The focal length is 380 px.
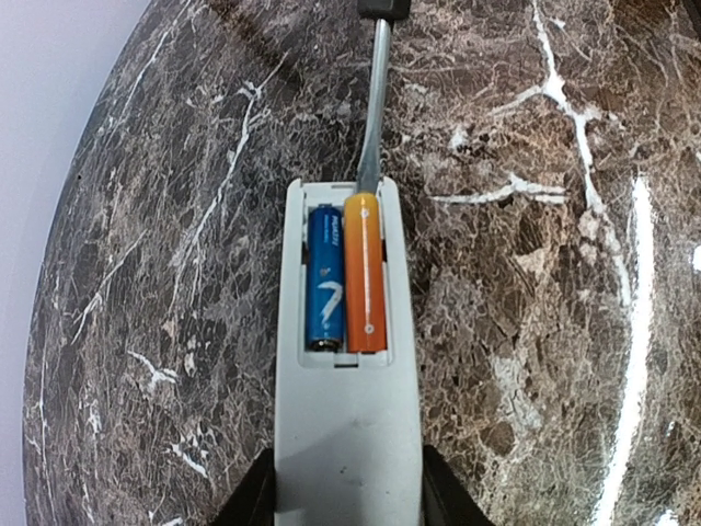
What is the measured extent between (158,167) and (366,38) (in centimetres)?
21.7

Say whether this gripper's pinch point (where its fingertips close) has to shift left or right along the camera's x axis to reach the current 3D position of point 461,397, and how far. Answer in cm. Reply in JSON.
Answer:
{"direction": "right", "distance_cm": 5.4}

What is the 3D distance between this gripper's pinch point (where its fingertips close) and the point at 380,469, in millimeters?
18

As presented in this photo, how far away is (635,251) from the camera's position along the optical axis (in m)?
0.140

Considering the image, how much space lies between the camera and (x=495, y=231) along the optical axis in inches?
6.87

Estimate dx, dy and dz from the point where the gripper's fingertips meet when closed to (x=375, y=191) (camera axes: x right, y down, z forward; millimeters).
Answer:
(8, -77, 26)

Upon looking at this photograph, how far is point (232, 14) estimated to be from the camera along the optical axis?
0.337 meters

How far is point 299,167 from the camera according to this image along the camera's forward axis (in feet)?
0.779

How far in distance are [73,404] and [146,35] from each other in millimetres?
512

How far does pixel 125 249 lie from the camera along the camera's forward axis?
0.311 metres

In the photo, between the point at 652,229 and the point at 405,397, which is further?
the point at 652,229

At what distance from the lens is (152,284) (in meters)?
0.279

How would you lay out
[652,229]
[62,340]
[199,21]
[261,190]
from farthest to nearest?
[199,21], [62,340], [261,190], [652,229]

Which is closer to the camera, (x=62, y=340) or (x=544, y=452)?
(x=544, y=452)

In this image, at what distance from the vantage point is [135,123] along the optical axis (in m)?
0.366

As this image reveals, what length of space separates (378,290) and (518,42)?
19.8 centimetres

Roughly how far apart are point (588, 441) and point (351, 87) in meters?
0.249

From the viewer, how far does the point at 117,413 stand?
0.886 feet

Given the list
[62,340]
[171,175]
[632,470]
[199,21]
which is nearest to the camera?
[632,470]

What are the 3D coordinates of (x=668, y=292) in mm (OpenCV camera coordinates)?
(153, 13, 129)

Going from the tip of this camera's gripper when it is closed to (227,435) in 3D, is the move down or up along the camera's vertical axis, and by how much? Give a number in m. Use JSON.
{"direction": "down", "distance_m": 0.055}

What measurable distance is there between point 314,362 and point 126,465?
28.2cm

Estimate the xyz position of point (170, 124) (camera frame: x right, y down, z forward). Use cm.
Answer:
(-16.9, -13.8, 32.7)

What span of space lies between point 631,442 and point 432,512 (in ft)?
0.410

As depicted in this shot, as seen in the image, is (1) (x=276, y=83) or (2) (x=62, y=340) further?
(2) (x=62, y=340)

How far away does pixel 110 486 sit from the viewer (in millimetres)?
260

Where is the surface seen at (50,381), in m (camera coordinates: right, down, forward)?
(-0.350, 0.142, 0.344)
